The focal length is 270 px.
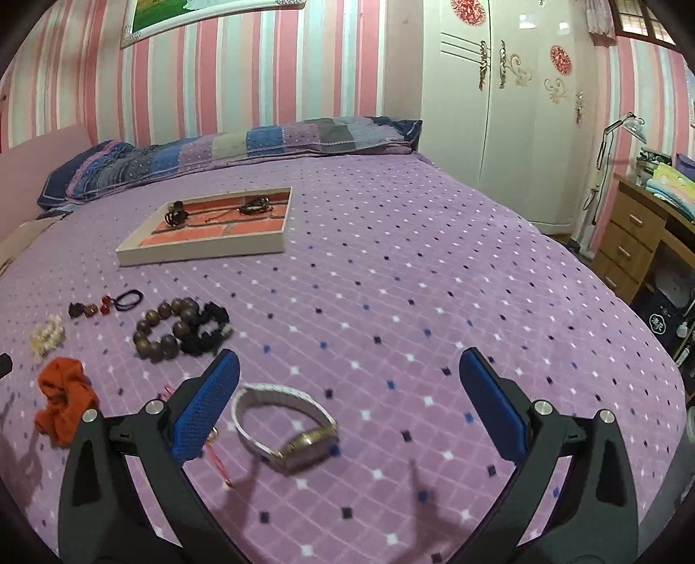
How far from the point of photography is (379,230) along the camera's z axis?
1.516ft

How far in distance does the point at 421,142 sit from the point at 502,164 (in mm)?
544

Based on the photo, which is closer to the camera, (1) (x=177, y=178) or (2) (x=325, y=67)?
(1) (x=177, y=178)

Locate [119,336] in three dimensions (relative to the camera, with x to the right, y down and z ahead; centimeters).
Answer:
(-27.7, 7.4, 23.4)

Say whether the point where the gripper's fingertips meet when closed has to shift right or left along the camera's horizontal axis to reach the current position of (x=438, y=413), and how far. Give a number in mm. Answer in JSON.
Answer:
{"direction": "right", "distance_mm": 71}

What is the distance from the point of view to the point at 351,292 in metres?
0.319

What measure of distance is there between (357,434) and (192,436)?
0.140 metres

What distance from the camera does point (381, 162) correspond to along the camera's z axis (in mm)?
995

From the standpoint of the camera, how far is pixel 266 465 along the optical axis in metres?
0.148

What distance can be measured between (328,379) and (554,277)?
391 millimetres

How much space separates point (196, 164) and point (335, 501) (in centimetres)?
124.0

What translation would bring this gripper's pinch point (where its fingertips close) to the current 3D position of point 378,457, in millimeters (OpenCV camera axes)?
(21, 90, 27)

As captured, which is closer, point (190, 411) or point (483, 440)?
point (190, 411)

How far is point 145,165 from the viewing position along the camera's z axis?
91.9 centimetres

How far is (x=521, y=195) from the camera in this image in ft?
4.567

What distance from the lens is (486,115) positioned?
3.571 ft

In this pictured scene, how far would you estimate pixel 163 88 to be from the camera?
1.142m

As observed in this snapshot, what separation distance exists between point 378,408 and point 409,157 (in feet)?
3.778

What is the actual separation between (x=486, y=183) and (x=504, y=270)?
1.228 metres

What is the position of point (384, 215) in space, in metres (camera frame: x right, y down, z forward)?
(0.074, -0.120, 0.515)

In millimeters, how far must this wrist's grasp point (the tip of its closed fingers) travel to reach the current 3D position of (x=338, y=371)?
102

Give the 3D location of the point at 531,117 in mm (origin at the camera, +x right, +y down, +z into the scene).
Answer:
(1090, -942, 1092)

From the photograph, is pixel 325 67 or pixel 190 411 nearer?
pixel 190 411

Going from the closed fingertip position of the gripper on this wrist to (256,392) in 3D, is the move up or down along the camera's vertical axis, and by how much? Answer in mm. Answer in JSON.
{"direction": "down", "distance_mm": 51}

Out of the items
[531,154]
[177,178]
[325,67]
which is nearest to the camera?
[177,178]

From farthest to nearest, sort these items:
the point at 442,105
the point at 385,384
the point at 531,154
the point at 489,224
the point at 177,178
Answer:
the point at 531,154
the point at 442,105
the point at 177,178
the point at 489,224
the point at 385,384

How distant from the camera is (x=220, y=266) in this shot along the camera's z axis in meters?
0.371
